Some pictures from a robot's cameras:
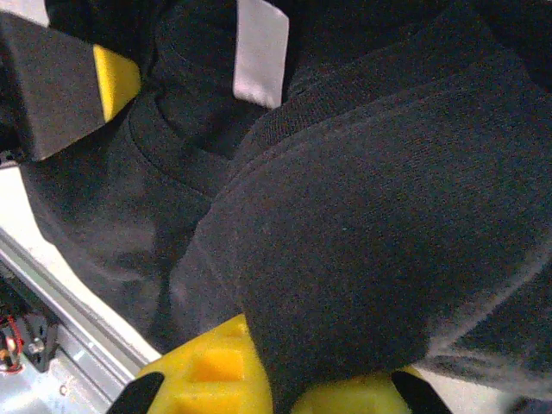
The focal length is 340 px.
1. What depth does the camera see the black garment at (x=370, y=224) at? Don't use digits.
seven centimetres
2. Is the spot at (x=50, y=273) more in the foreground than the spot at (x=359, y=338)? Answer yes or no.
no
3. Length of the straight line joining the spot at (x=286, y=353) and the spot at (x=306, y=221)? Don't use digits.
three centimetres
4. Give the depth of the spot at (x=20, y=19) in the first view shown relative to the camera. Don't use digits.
thirteen centimetres
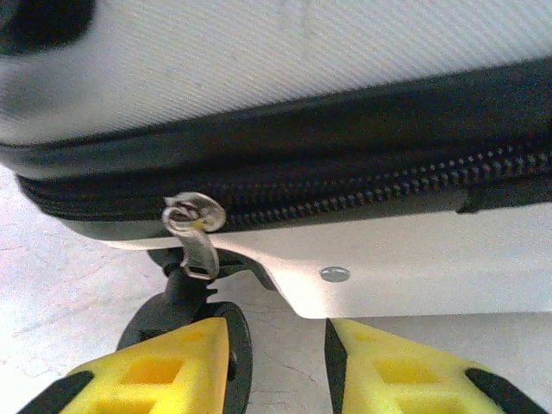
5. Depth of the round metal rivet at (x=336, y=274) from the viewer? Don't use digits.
twelve centimetres
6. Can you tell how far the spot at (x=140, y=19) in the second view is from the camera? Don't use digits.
six centimetres
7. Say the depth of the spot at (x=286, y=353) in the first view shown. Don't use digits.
six centimetres
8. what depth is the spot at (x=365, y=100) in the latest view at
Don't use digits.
six centimetres
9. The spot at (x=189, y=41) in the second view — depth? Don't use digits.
six centimetres
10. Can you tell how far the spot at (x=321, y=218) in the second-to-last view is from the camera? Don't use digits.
seven centimetres
